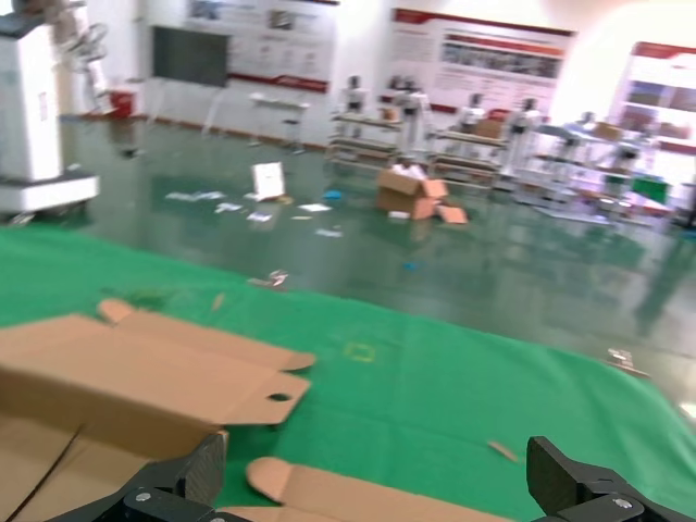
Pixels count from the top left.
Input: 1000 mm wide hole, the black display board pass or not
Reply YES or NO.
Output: YES
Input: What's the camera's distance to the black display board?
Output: 6021 mm
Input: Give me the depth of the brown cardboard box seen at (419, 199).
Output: 4119 mm
